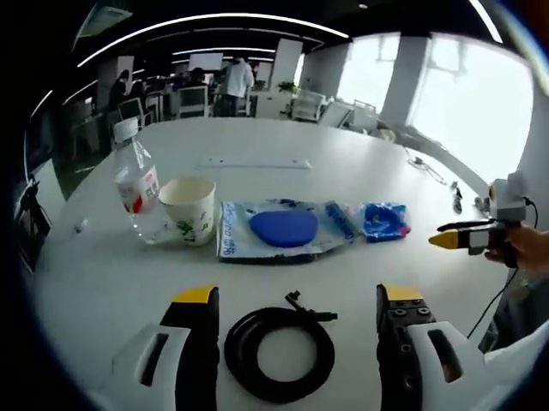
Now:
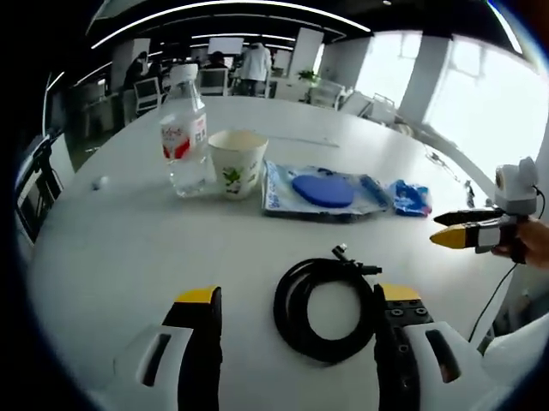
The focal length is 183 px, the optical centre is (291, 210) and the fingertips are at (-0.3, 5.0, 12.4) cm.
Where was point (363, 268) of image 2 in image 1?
[315, 315]
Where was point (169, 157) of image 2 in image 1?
[129, 212]
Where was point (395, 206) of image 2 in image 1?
[365, 234]
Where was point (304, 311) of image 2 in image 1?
[255, 357]
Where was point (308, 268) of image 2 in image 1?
[258, 317]
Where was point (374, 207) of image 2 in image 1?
[339, 241]
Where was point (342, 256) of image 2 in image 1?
[295, 303]
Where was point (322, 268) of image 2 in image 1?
[273, 316]
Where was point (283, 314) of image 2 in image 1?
[235, 361]
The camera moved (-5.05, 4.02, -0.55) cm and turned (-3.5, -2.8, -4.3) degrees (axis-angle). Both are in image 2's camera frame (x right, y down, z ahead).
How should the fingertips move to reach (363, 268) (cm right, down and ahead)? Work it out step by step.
In image 1: (315, 315)
Lens distortion: too large to triangulate
Depth by eye ≈ 18.2 cm
Right of the camera ≈ 7.8 cm
Down from the camera ≈ 6.3 cm
Offset = (right, down, depth) − fingertips = (7.8, 6.3, 18.2) − (-0.3, 5.0, 12.4) = (8.1, 1.3, 5.8) cm
Between the fingers? no
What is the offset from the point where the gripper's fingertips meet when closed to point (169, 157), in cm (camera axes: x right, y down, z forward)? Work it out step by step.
In image 1: (129, 212)
Lens distortion: too large to triangulate
Depth by eye ≈ 17.9 cm
Right of the camera ≈ -15.0 cm
Down from the camera ≈ -6.5 cm
Offset = (right, down, depth) − fingertips = (-15.0, -6.5, 17.9) − (-0.3, 5.0, 12.4) = (-14.7, -11.5, 5.5) cm
Between the fingers? no
